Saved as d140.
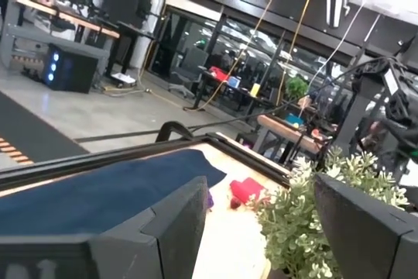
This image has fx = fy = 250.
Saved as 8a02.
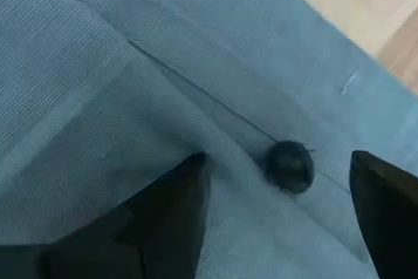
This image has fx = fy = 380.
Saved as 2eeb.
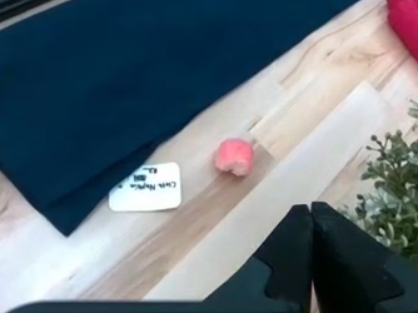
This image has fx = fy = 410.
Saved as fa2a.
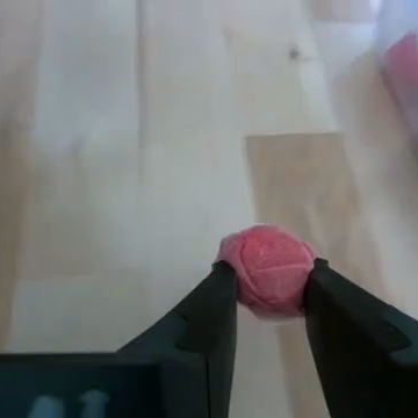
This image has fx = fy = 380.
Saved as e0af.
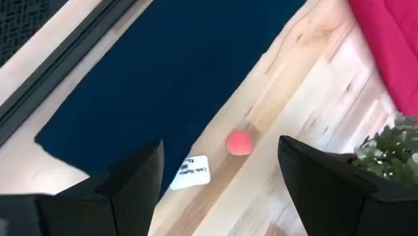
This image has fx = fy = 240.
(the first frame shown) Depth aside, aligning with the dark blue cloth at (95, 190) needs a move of 0.218 metres to the left and 0.136 metres down.
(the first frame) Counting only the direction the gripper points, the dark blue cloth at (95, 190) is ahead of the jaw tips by 0.222 metres.
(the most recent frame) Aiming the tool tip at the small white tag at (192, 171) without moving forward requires 0.018 metres to the left and 0.117 metres down.
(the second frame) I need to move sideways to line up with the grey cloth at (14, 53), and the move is 0.064 metres to the left.
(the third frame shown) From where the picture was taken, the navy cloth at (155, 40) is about 0.345 metres away.
